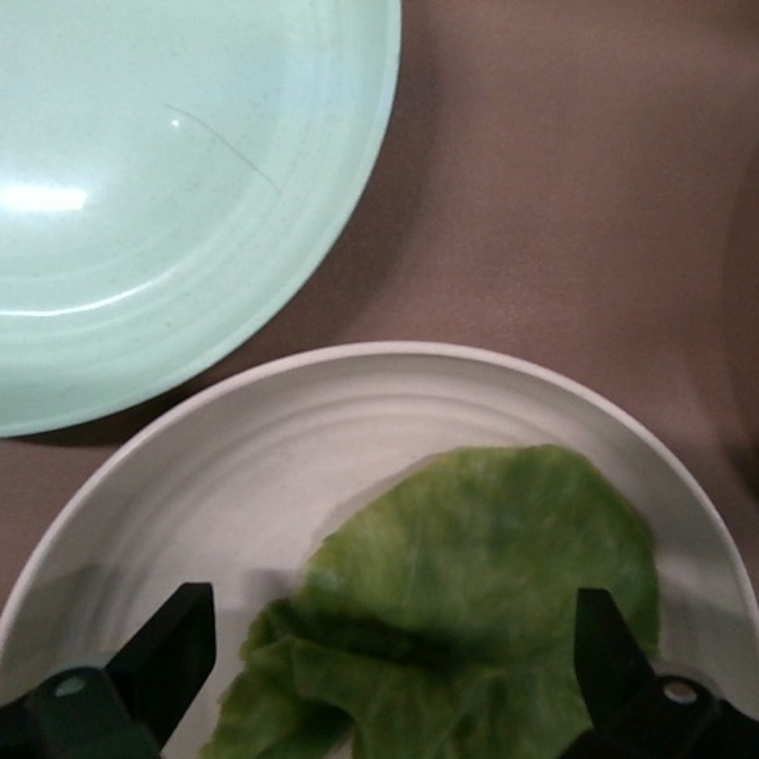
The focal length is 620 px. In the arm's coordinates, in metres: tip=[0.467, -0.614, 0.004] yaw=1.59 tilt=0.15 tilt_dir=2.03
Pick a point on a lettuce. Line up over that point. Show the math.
Lettuce: at (464, 585)
Where the gripper would land: (396, 617)
Error right in the picture: about 0.017 m
Error up in the picture: about 0.011 m
Picture right, in the arm's axes = (cos(yaw), sin(yaw)) = (cos(1.59), sin(1.59)) = (-0.019, 1.000)
Picture up, in the arm's axes = (-sin(yaw), cos(yaw)) = (-1.000, -0.019)
Move = error right * picture right + error up * picture up = 0.017 * (-0.019, 1.000) + 0.011 * (-1.000, -0.019) = (-0.011, 0.017) m
Goal = tip + move = (0.467, -0.614) + (-0.011, 0.017) = (0.456, -0.597) m
Distance to move = sqrt((-0.011)^2 + 0.017^2) = 0.02025 m
Lined up before moving (within 0.02 m)? 0.02025 >= 0.02, so no
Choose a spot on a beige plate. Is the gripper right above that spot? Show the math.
Beige plate: at (399, 381)
Where the gripper would land: (396, 617)
Error right in the picture: about 0.002 m
Error up in the picture: about 0.064 m
Picture right, in the arm's axes = (cos(yaw), sin(yaw)) = (cos(1.59), sin(1.59)) = (-0.019, 1.000)
Picture up, in the arm's axes = (-sin(yaw), cos(yaw)) = (-1.000, -0.019)
Move = error right * picture right + error up * picture up = 0.002 * (-0.019, 1.000) + 0.064 * (-1.000, -0.019) = (-0.064, 0.001) m
Goal = tip + move = (0.467, -0.614) + (-0.064, 0.001) = (0.403, -0.613) m
Distance to move = sqrt((-0.064)^2 + 0.001^2) = 0.064 m
Lined up (within 0.02 m)? 0.064 >= 0.02, so no
